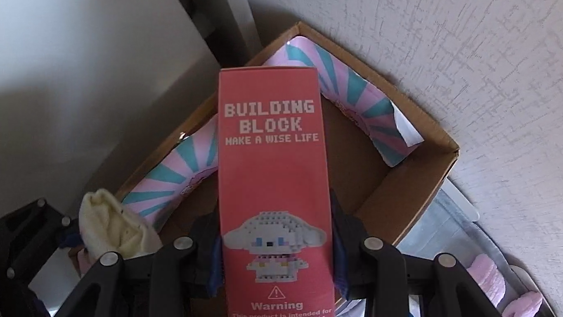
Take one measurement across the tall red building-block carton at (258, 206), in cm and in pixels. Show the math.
True size ≈ 3.8 cm
Endpoints: (218, 209), (330, 201)
Size in pixels = √((330 - 218)² + (209 - 201)²) = 112 px
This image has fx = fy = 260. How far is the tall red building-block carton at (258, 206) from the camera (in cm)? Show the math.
Distance = focal length · true size / size in pixels = 260 · 3.8 / 112 = 8.8 cm
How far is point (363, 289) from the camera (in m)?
0.060
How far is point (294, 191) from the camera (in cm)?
8.4
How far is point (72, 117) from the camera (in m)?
0.159
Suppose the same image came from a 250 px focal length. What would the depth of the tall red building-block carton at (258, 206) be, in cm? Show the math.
Distance = focal length · true size / size in pixels = 250 · 3.8 / 112 = 8.5 cm
